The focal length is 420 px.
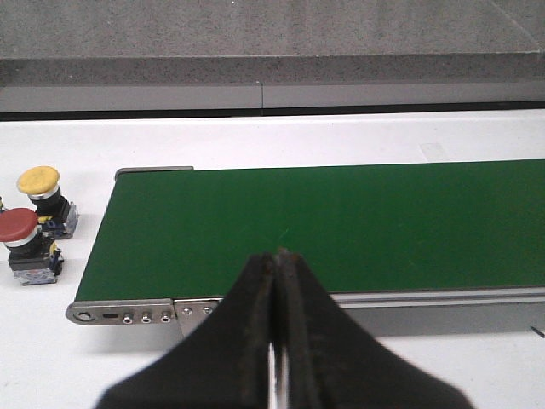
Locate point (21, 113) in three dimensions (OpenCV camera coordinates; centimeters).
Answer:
(-36.5, -10.4, 61.1)

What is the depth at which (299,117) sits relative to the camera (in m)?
0.62

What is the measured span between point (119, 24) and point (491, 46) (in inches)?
20.83

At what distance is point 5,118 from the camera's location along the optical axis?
611 millimetres

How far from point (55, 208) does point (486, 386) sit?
0.43 m

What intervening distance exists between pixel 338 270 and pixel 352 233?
0.139ft

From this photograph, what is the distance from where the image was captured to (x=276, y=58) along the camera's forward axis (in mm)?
555

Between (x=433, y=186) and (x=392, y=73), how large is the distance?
0.737 ft

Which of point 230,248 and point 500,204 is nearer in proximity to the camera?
point 230,248

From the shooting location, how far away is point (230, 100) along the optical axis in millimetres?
608

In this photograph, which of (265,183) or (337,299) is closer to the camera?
(337,299)

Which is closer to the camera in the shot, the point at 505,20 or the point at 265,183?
the point at 265,183

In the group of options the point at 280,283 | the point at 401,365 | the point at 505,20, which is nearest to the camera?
the point at 401,365

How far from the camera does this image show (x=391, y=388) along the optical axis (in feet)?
0.20

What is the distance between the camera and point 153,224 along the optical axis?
37.7cm

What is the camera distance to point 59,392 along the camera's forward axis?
33.7cm

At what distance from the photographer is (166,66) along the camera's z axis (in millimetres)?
557

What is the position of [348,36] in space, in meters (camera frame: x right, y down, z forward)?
(0.107, -0.212, 0.595)

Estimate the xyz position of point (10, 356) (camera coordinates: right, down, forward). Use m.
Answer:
(-0.223, 0.145, 0.357)

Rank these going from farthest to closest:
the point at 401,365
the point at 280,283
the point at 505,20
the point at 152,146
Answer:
the point at 505,20, the point at 152,146, the point at 280,283, the point at 401,365

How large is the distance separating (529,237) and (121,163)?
0.46 m

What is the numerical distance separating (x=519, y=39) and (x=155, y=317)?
59.6 cm

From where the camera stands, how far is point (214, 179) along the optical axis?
421 mm
